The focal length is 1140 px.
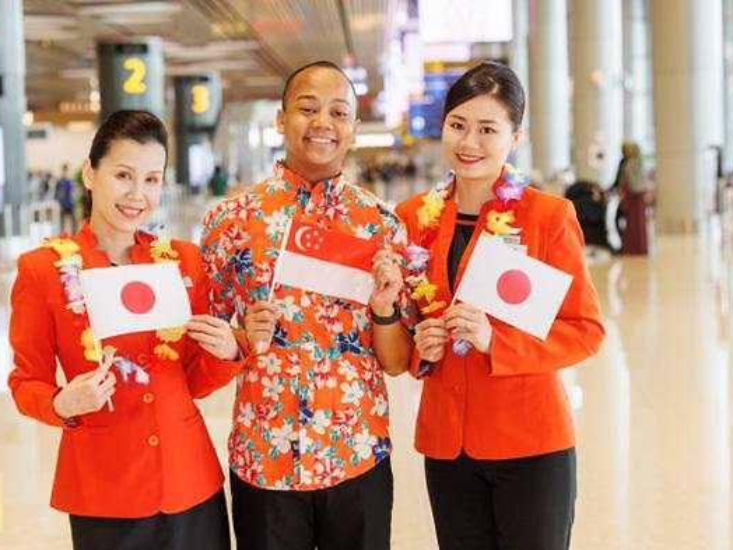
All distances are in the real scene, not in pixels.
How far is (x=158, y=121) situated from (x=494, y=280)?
0.95 metres

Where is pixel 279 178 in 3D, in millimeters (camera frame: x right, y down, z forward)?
(-236, -260, 3084)

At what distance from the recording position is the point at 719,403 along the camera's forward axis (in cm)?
764

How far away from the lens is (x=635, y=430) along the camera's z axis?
6.98 meters

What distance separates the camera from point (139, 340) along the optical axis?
283 centimetres

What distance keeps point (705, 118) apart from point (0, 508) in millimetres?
20333

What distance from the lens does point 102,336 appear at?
8.85ft

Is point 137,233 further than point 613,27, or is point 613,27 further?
point 613,27

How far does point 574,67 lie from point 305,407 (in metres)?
29.4

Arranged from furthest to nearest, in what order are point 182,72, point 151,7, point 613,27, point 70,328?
point 182,72, point 613,27, point 151,7, point 70,328

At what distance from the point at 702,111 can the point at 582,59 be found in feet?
24.0

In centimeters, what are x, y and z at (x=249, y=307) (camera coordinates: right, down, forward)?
(-29, 8, 287)

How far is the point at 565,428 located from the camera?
3.12 metres

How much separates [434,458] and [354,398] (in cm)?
32

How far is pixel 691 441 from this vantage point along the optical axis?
21.8 ft

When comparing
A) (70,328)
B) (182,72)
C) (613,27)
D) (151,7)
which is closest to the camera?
(70,328)

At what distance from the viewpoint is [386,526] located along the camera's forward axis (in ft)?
10.1

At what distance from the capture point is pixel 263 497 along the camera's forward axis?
2.98 metres

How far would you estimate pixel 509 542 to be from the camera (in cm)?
309

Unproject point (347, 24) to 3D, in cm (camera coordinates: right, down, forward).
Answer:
(-53, -701, 3203)

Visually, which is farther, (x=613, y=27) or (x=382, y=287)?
(x=613, y=27)

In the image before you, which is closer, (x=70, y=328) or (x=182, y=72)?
(x=70, y=328)

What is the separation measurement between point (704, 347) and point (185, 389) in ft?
25.2
